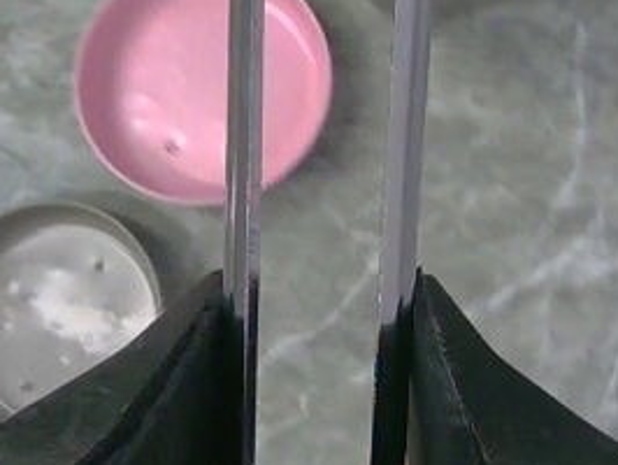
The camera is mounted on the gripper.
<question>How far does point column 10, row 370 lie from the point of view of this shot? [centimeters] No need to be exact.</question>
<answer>Its depth is about 44 centimeters.</answer>
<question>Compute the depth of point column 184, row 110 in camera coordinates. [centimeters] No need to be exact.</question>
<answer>It's 42 centimeters away.</answer>
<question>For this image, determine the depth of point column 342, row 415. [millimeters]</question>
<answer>Somewhere near 439 millimeters.</answer>
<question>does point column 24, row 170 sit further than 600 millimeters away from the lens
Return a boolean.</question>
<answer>False</answer>
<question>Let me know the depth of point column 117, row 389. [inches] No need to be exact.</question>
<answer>Looks like 4 inches.</answer>
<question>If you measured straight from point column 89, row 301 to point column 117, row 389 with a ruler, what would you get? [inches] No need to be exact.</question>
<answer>I'd say 14 inches.</answer>
